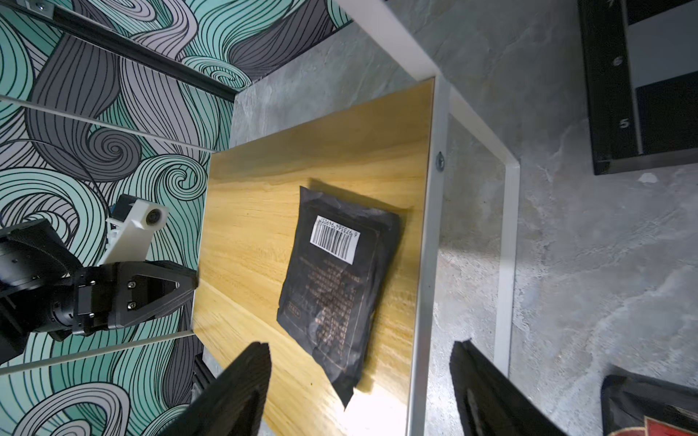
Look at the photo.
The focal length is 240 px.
So if I just push forward from here, do I pass within 1.1 centimetres of the black barcode tea bag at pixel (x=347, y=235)? (yes/no)
=> No.
How far forward until the jaws are level with the black barcode tea bag? Give it in centimetres. Roughly is fine. Write numbers in words.
=> Five centimetres.
